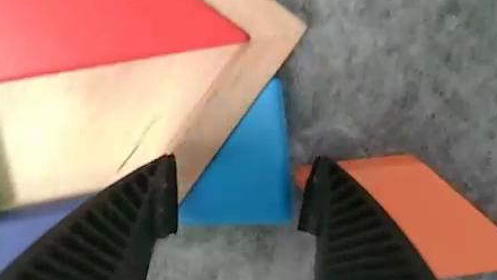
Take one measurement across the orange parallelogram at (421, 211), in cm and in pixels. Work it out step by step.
True size ≈ 4.8 cm
Opposite edges: (359, 158), (490, 271)
Size in pixels = √((490 - 359)² + (271 - 158)²) = 173 px
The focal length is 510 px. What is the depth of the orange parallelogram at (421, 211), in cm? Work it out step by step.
Distance from the camera = focal length × true size / size in pixels = 510 × 4.8 / 173 = 14.2 cm
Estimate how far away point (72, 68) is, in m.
0.122
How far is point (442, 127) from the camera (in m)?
0.140
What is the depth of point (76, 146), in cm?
13.1
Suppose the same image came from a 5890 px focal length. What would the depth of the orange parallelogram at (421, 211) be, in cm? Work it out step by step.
Distance from the camera = focal length × true size / size in pixels = 5890 × 4.8 / 173 = 163.4 cm
